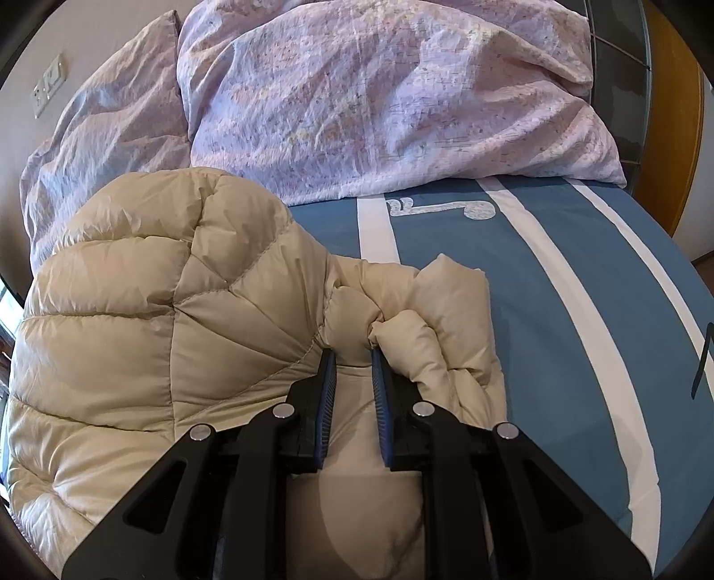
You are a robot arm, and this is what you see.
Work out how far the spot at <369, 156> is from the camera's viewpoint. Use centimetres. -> Approximately 25.1 cm
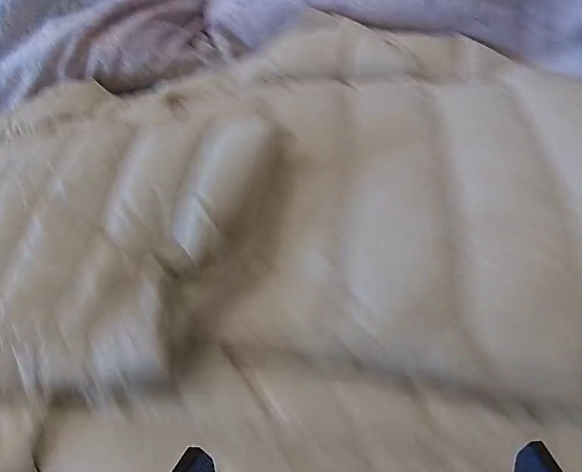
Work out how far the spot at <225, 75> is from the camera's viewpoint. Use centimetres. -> Approximately 32.9 cm
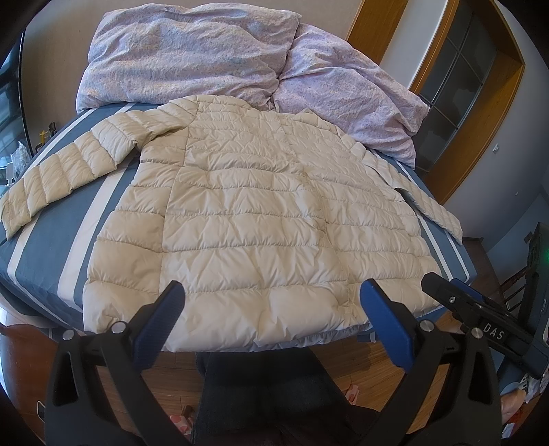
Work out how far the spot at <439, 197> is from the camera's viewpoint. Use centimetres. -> Approximately 135.6 cm
